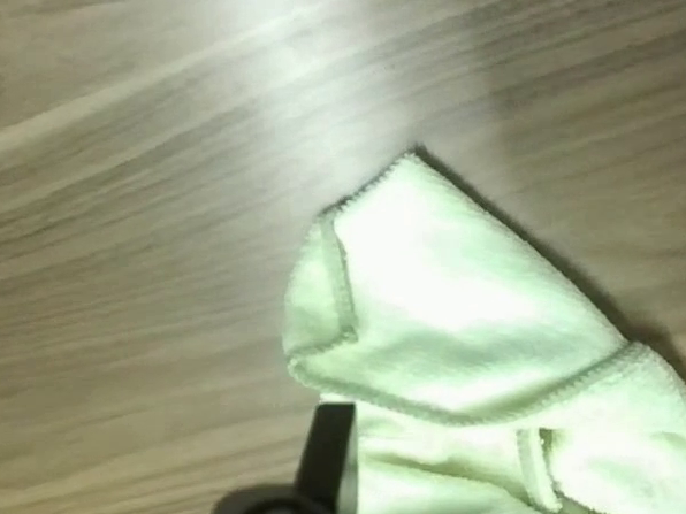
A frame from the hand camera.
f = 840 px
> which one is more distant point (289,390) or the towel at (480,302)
Point (289,390).
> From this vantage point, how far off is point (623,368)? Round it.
About 27 cm.
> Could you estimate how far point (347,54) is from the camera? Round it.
About 28 cm.
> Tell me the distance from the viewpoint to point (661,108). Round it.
About 27 cm.
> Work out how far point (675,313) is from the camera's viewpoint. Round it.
About 28 cm.
